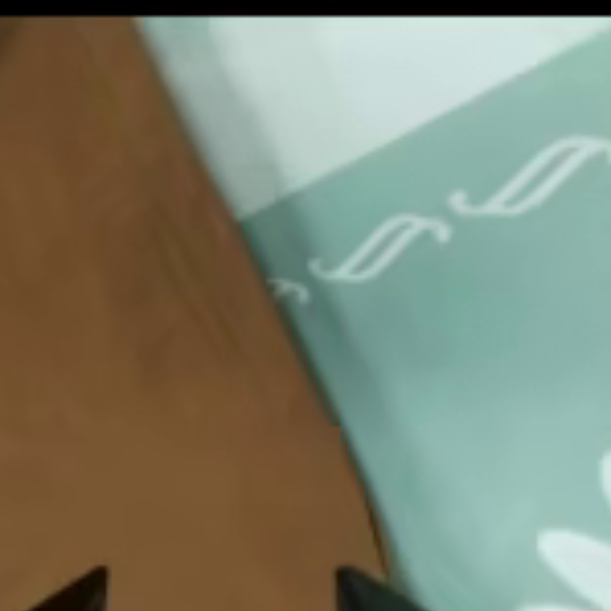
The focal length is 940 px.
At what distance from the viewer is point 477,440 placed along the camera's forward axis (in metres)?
0.216

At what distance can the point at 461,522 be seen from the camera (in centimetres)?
22.2

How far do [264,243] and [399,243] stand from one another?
0.033 m

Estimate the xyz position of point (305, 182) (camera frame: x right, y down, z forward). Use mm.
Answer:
(0, -28, 219)

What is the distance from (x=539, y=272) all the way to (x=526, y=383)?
0.024 metres

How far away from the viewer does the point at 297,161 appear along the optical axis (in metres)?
0.219

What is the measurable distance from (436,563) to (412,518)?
0.041ft

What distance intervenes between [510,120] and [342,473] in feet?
0.295

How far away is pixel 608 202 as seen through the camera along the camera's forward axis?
0.194m

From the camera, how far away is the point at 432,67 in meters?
0.202

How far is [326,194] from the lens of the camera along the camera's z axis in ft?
0.714

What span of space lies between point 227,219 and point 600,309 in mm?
87

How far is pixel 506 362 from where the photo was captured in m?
0.209

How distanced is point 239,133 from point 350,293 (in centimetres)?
4.5

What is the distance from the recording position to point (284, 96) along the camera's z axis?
0.216 metres

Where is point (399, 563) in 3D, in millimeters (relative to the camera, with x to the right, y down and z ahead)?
(24, 64, 231)

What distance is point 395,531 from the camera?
0.229 m

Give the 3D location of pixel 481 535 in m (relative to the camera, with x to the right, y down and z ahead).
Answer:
(0.041, 0.054, 0.220)
